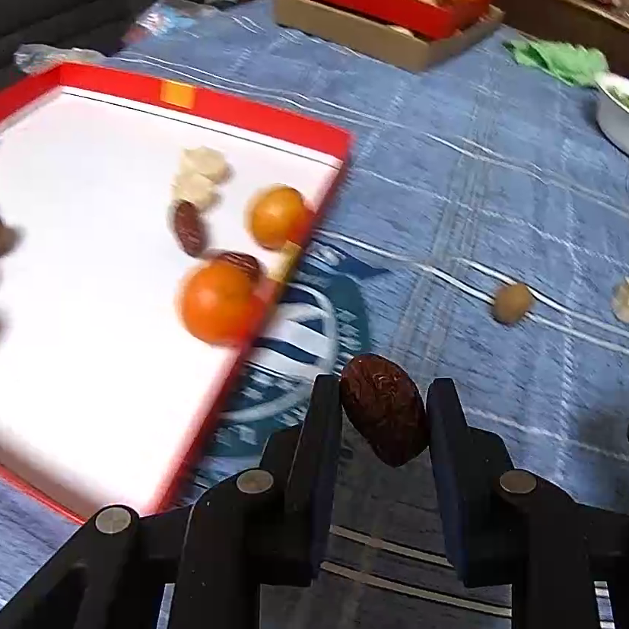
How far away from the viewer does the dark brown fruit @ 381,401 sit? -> ~114 mm
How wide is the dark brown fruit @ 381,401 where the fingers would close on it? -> ~19 mm
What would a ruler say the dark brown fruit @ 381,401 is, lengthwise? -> ~30 mm
